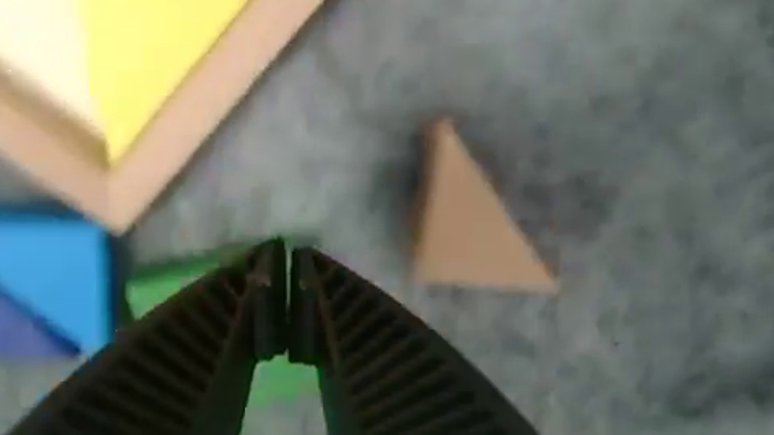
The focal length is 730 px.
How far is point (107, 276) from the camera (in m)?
0.15
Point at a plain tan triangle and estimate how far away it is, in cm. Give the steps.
Pixel: (473, 244)
Endpoints: (415, 260), (502, 203)
Span in pixels = √((502 − 415)² + (260 − 203)²) = 104 px
Physical span ≈ 2.0 cm
Distance = focal length × physical span ÷ span in pixels = 730 × 2.0 ÷ 104 = 14.0 cm
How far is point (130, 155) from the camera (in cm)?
14.2
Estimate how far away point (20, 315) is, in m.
0.15
